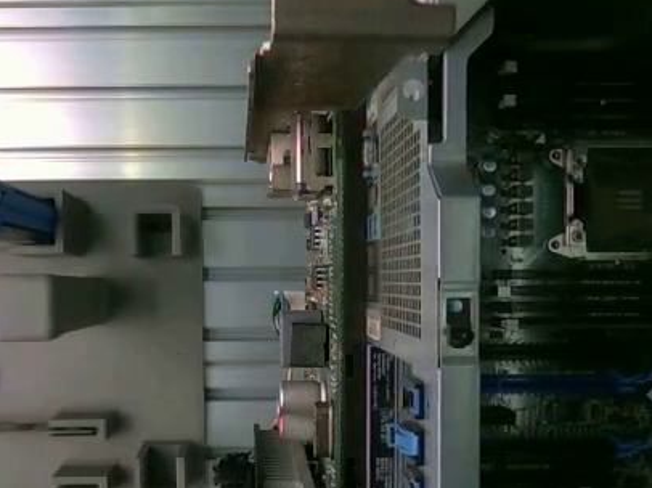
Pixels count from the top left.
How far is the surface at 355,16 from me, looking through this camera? The camera is 9 centimeters from the surface at 355,16.
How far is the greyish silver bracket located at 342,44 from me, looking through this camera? The camera is 9 centimeters from the greyish silver bracket located at 342,44.
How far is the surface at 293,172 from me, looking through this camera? The camera is 13 centimeters from the surface at 293,172.
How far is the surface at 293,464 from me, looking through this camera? The camera is 13 centimeters from the surface at 293,464.
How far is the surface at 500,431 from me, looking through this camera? The camera is 41 centimeters from the surface at 500,431.
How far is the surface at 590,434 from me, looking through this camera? The camera is 42 centimeters from the surface at 590,434.
